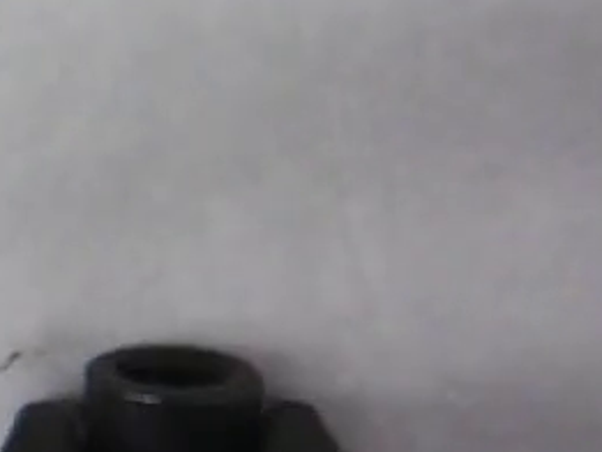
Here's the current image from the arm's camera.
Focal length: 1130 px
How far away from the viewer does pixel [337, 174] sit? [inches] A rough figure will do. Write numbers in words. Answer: Five inches
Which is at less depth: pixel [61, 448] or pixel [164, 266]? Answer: Pixel [61, 448]
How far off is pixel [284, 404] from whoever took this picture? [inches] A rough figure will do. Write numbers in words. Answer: Five inches
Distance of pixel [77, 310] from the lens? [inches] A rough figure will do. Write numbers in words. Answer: Five inches
